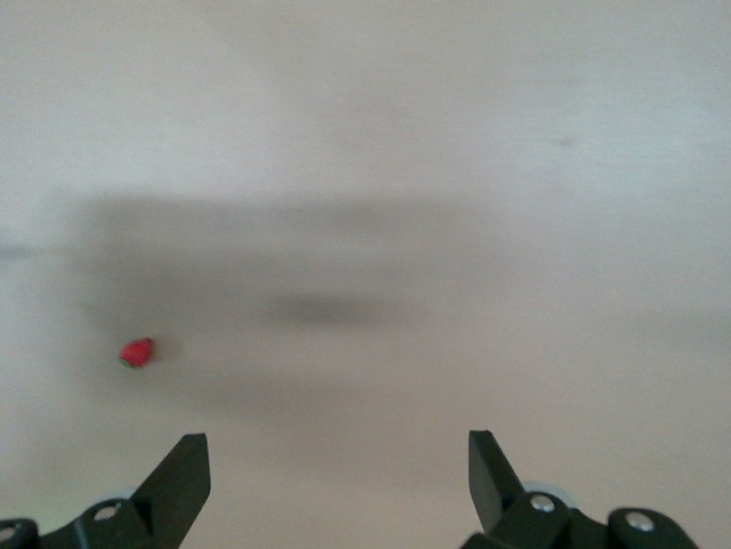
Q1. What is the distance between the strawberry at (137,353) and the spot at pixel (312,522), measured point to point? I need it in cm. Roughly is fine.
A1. 29cm

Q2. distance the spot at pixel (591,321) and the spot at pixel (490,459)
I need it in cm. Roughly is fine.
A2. 32cm

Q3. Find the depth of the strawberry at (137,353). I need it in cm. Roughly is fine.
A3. 51cm

